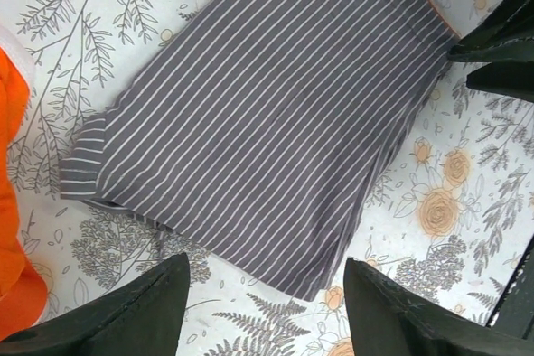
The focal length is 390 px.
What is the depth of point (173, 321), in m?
0.126
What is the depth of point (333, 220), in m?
0.301
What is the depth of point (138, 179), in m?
0.254
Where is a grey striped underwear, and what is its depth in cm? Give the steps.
Position in the image: (242, 146)
Opposite edges: (160, 53), (381, 171)
Span in the image = sqrt((381 - 160)^2 + (171 - 53)^2) = 251 px
Actual span ≈ 18.3 cm
Distance = focal length * actual span / span in the image = 390 * 18.3 / 251 = 28.4 cm
